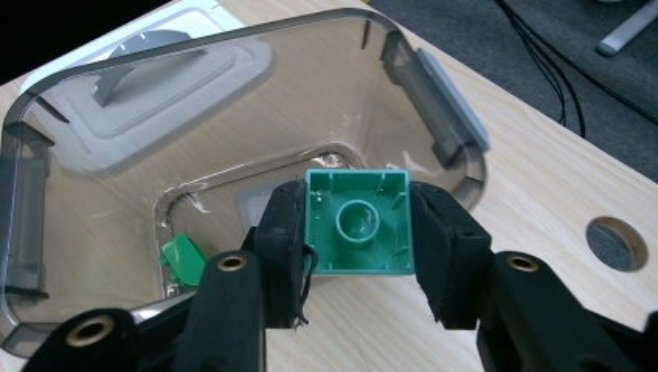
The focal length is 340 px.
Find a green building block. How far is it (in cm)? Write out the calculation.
Pixel: (359, 223)
Opposite edges: (359, 169), (359, 273)
Size in pixels = 273 - 169 = 104 px
Physical size ≈ 2.9 cm
Depth = focal length · physical size / size in pixels = 340 · 2.9 / 104 = 9.5 cm
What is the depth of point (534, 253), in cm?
28.3
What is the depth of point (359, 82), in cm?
26.7
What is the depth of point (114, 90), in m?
0.212
